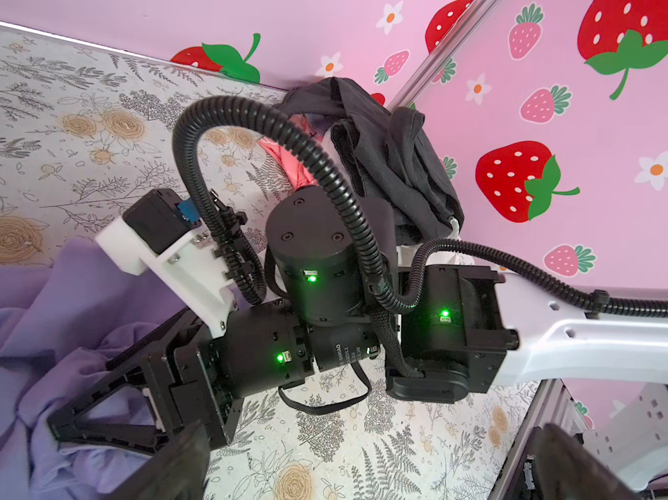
my fingertips and the cloth @ (387, 154), less than 20cm apart?
A. Yes
B. No
-> B
